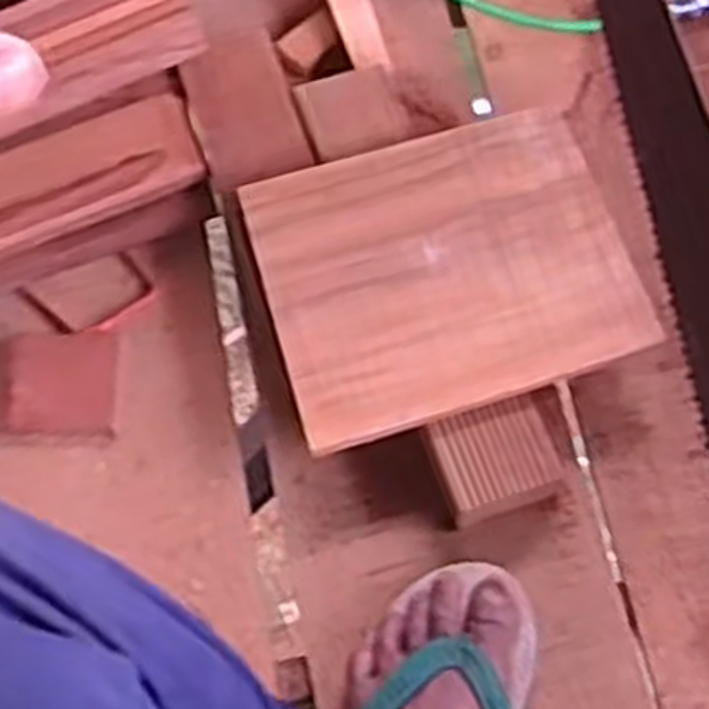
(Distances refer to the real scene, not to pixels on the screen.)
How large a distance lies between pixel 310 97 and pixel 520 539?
0.327 meters

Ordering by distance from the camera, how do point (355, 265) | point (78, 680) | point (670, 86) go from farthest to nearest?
point (355, 265)
point (670, 86)
point (78, 680)

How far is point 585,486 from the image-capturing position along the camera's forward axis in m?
0.768

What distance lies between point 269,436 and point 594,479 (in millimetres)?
208

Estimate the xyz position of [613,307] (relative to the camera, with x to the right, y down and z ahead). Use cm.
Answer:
(16.0, -2.9, 75.3)

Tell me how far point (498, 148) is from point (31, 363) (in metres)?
0.334

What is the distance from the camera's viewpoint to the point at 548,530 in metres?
0.763

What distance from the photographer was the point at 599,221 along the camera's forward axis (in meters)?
0.774

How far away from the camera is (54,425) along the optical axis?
809mm

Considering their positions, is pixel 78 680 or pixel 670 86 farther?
pixel 670 86

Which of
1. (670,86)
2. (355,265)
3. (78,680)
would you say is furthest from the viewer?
(355,265)

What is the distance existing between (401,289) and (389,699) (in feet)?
0.811

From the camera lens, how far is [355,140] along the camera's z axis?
2.713ft

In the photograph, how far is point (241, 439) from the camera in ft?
2.621

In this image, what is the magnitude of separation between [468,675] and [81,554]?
32.6cm

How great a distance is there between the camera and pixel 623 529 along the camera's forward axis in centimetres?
75.9

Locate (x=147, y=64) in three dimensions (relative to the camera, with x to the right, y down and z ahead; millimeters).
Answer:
(-137, -193, 827)

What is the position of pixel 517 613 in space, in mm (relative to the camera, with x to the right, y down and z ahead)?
(94, 148, 711)

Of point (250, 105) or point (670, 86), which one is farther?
point (250, 105)

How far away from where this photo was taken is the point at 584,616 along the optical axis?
744mm

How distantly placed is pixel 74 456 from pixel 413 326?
0.231 metres

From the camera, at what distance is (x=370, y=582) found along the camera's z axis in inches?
29.96
